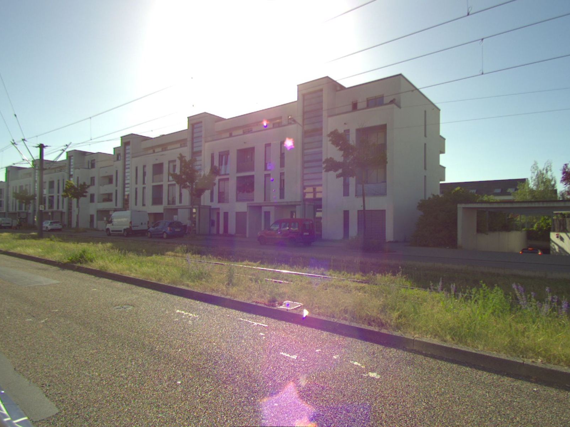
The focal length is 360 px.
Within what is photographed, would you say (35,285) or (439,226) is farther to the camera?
(439,226)

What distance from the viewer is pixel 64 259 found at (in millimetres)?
11103

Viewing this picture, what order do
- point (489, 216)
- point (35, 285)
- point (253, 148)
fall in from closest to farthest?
point (35, 285), point (489, 216), point (253, 148)

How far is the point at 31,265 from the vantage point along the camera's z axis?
10853 mm

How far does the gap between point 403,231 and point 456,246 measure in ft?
16.7

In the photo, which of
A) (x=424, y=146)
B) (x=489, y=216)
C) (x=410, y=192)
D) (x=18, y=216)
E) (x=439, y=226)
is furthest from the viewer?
(x=18, y=216)

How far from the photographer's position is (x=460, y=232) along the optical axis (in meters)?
20.5

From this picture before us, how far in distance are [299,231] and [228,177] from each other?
1710 cm

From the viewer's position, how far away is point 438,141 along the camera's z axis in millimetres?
35094

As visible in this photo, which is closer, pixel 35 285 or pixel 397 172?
pixel 35 285

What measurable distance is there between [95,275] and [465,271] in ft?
34.9

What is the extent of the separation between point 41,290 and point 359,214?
22.9 metres

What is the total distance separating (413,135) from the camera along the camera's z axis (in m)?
29.2

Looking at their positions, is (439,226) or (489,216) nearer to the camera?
(439,226)

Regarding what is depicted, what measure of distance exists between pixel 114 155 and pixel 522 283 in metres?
56.6

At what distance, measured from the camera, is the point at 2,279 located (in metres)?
8.41

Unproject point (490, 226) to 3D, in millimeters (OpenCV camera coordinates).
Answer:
(14574, 900, 25805)

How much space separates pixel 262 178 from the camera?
33467mm

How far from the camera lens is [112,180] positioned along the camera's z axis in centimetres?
5428

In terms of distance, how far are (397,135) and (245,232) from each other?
16.5 m

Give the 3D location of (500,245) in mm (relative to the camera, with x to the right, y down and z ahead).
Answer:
(16090, 2333, 27142)

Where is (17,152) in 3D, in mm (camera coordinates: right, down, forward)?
(-20114, -4462, 26092)

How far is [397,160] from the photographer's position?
2641 cm
